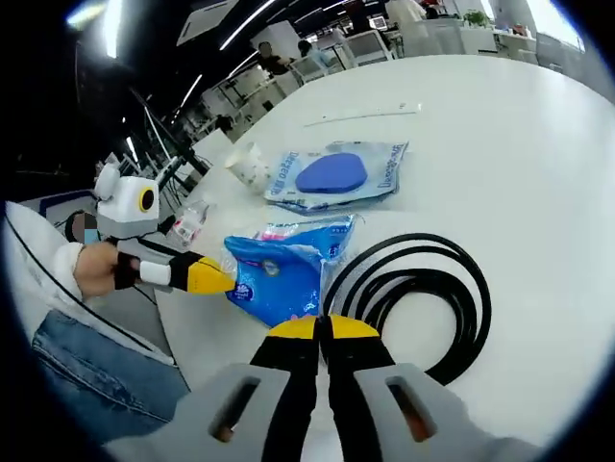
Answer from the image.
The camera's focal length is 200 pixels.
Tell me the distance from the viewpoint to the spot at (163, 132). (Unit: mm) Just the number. 599
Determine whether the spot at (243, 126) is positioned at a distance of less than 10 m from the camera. yes
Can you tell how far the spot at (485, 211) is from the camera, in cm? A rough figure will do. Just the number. 15
